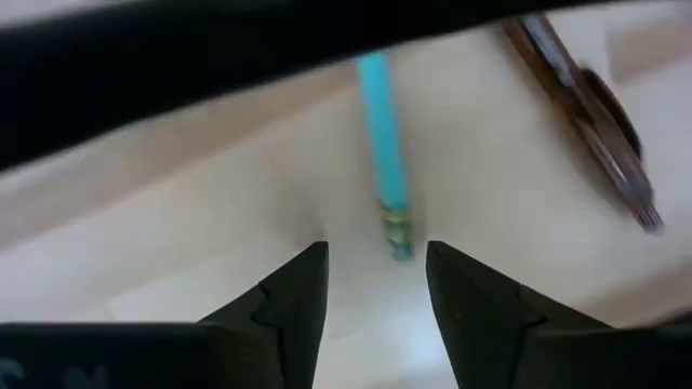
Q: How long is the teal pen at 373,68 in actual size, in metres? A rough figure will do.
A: 0.06 m
